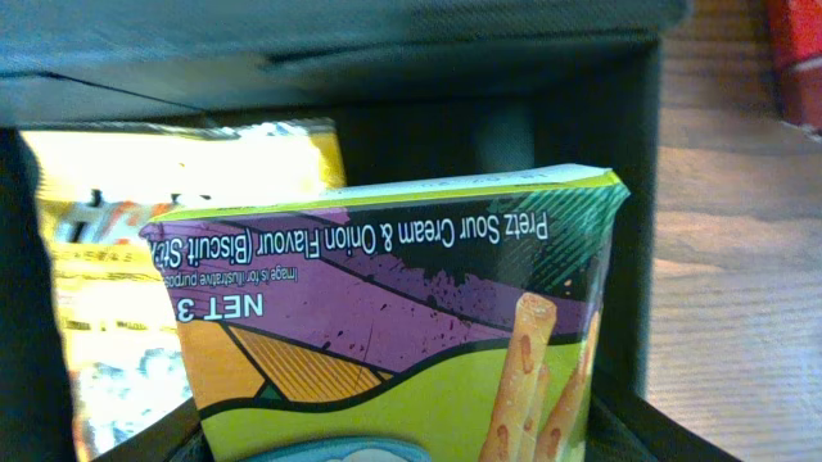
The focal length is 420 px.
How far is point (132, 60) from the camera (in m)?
0.080
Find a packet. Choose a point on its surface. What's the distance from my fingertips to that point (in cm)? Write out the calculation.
Where the fingertips would meet: at (406, 382), depth: about 9.5 cm
Packet: at (387, 303), depth: about 6.7 cm
Ahead = object depth - fingertip depth = 6.7 - 9.5 = -2.8 cm
Right of the fingertips: about -0.3 cm
Down from the fingertips: about -2.3 cm
Total distance = sqrt(ahead^2 + right^2 + down^2) = sqrt((-2.8)^2 + (-0.3)^2 + (-2.3)^2) = 3.6 cm
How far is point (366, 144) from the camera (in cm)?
15.5
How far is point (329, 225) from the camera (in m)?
0.065
